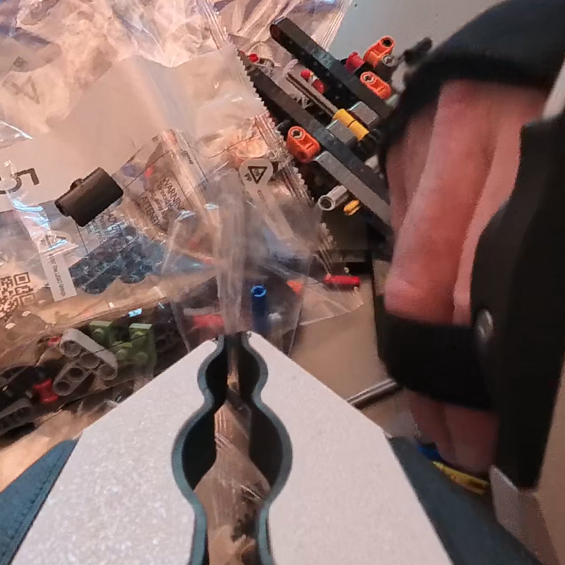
Prompt: Give the depth of the surface at <239, 59> relative to the camera. Round it.
Response: around 0.26m

Prompt: which is deeper the surface at <264, 87> or the surface at <370, 386>
Response: the surface at <264, 87>

Prompt: which is nearer, the surface at <340, 247> or the surface at <500, 318>
Response: the surface at <500, 318>

